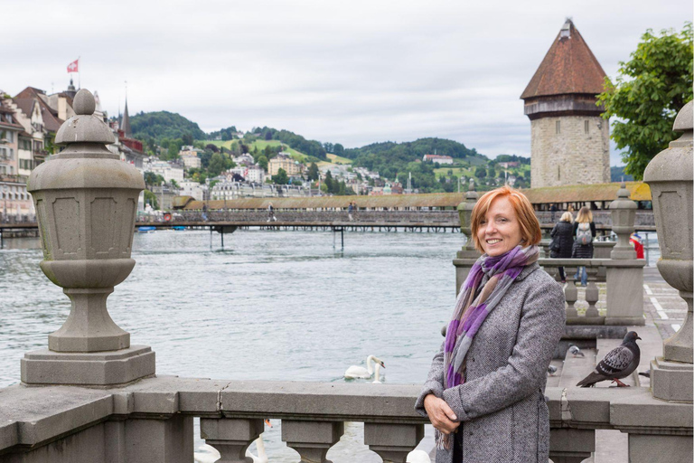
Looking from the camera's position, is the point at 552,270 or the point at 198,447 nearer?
the point at 198,447

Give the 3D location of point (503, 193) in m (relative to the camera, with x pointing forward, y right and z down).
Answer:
(2.77, 0.49, -0.12)

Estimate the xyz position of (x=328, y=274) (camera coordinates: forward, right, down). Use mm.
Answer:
(40219, -838, 1943)

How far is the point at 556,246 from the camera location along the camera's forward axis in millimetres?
16031

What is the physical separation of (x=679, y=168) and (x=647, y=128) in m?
26.2

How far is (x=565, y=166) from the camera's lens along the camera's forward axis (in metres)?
73.0

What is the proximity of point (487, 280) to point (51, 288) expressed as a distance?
32.1 meters

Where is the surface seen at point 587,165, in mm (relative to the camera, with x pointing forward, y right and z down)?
(73000, 19782, -5382)

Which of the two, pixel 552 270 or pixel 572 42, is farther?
pixel 572 42

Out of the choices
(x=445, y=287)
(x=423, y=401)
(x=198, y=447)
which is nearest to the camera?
(x=423, y=401)

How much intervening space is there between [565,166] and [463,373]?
2863 inches

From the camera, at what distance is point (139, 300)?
95.7 feet

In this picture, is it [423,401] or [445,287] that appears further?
[445,287]

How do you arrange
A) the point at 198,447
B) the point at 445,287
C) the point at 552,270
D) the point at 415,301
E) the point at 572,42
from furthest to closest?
the point at 572,42 > the point at 445,287 > the point at 415,301 > the point at 552,270 > the point at 198,447

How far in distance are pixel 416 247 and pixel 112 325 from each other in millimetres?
62538

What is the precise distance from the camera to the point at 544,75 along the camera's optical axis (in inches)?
2872

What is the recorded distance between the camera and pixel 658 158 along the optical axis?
3.19m

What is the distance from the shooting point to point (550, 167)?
242ft

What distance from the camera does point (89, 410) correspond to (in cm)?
323

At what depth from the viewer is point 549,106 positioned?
73000mm

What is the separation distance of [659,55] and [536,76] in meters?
47.0

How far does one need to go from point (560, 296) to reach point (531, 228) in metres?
0.25

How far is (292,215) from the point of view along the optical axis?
78.6 metres
